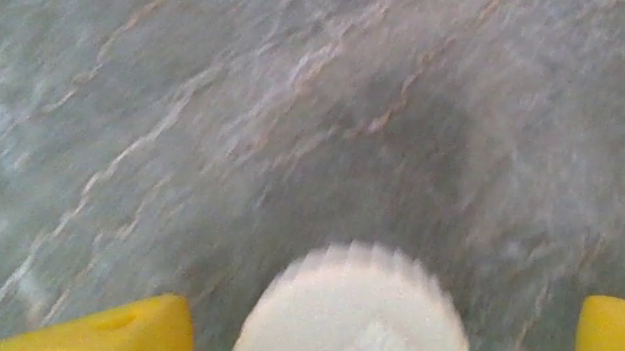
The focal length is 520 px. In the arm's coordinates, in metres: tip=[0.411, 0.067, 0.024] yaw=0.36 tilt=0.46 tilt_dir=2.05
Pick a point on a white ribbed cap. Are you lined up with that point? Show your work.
White ribbed cap: pixel (352, 350)
Going straight down, the gripper lands at: (385, 321)
Error right in the picture ≈ -0.005 m
Error up in the picture ≈ -0.002 m
Picture right, in the arm's axes = (cos(yaw), sin(yaw)) = (cos(0.36), sin(0.36)) = (0.936, 0.352)
Picture up, in the arm's axes = (-sin(yaw), cos(yaw)) = (-0.352, 0.936)
Move = error right × picture right + error up × picture up = -0.005 × (0.936, 0.352) + (-0.002) × (-0.352, 0.936) = (-0.004, -0.004) m
Target = tip + move = (0.411, 0.067) + (-0.004, -0.004) = (0.407, 0.063) m
Length of the move = √((-0.004)² + (-0.004)²) = 0.006 m
Lined up (within 0.02 m)? 0.006 < 0.02, so yes
